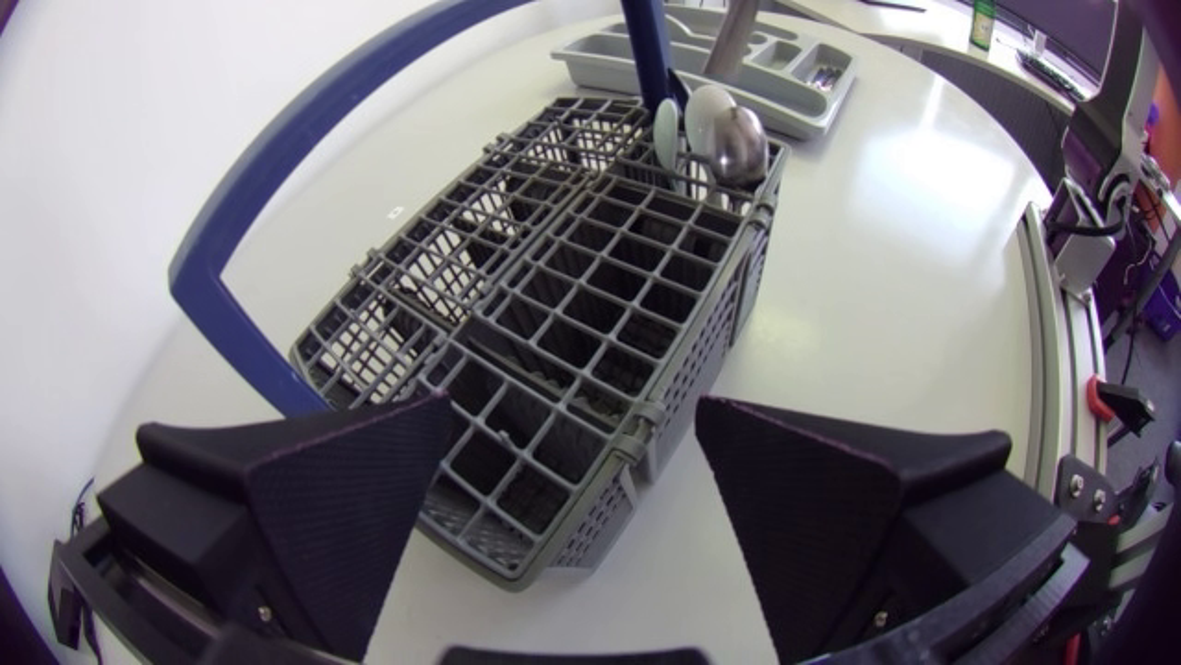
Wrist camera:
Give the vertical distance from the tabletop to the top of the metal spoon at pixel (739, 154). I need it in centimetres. 14.3 centimeters.
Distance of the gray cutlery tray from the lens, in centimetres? 37.5 centimeters.
